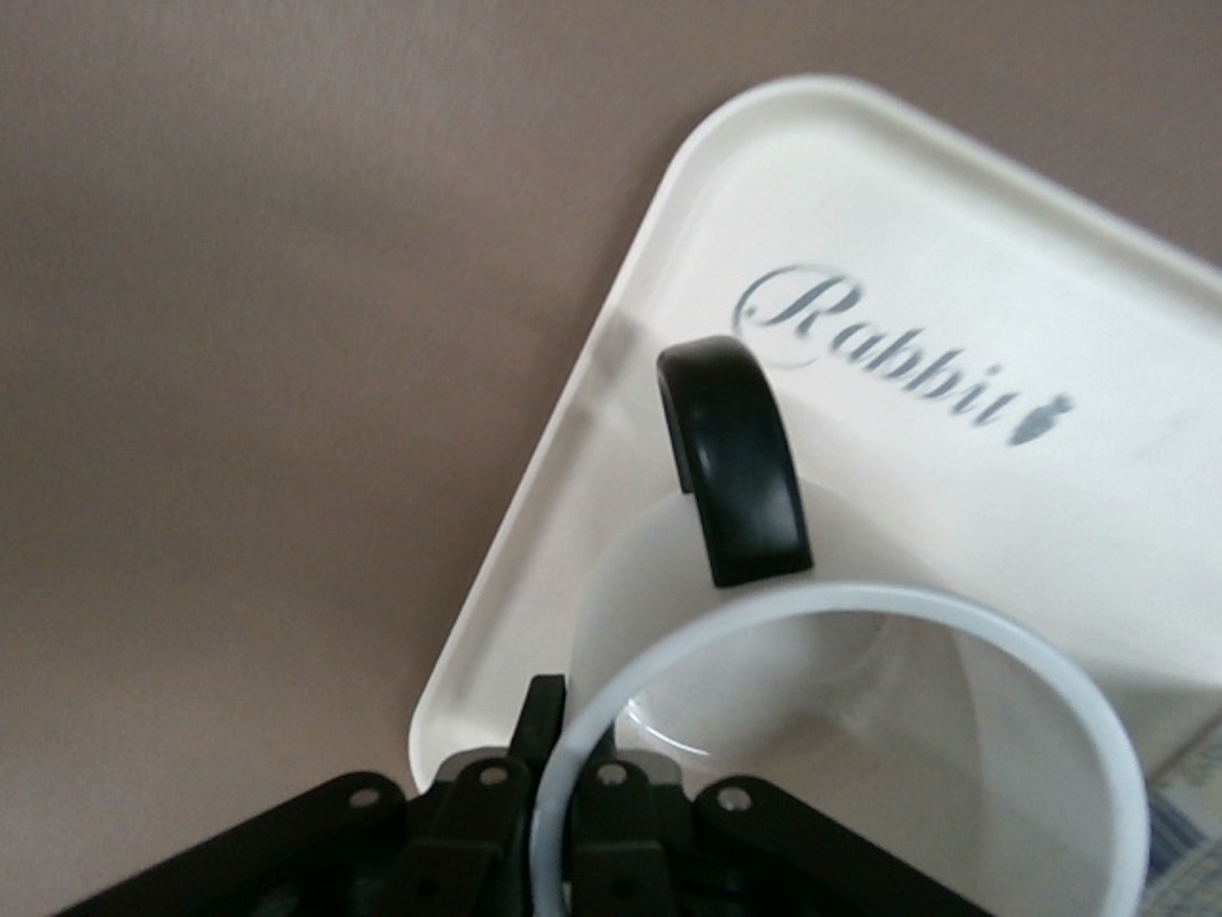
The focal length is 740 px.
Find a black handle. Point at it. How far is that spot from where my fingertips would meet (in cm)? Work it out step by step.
Where the fingertips would meet: pixel (570, 746), depth: about 16.4 cm
Black handle: pixel (736, 461), depth: about 11.6 cm
Ahead = object depth - fingertip depth = 11.6 - 16.4 = -4.8 cm
Right of the fingertips: about 2.9 cm
Down from the fingertips: about -6.3 cm
Straight-line distance = sqrt(ahead^2 + right^2 + down^2) = sqrt((-4.8)^2 + 2.9^2 + (-6.3)^2) = 8.4 cm
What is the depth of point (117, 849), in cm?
23.0
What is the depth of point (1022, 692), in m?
0.136
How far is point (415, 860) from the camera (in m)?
0.091
